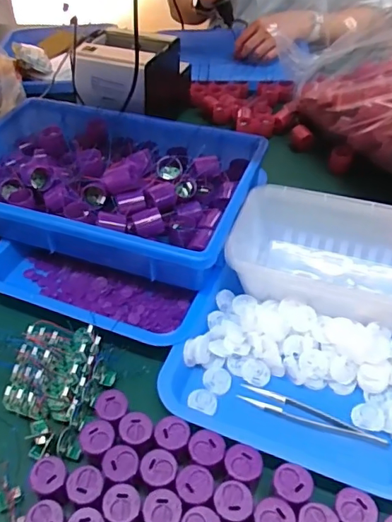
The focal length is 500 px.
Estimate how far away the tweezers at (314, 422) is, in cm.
43.3
